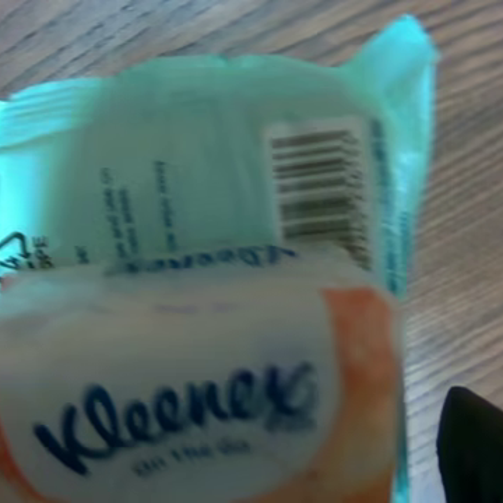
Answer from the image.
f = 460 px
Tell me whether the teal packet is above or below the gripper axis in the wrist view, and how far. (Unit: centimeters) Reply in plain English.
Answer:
Seen from the wrist camera, the teal packet sits off the gripper axis vertically, at 5.6 cm up.
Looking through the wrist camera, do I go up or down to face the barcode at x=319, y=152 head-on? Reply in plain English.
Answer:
To aim directly at the barcode, the end effector must shift, in its own camera frame, up.
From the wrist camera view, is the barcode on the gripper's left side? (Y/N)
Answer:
N.
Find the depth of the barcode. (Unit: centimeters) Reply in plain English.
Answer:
The barcode lies at roughly 6.8 cm from the camera.
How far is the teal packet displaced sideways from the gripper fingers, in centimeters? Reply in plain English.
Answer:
The lateral offset of the teal packet from the gripper fingertips is 0.3 cm to the left.
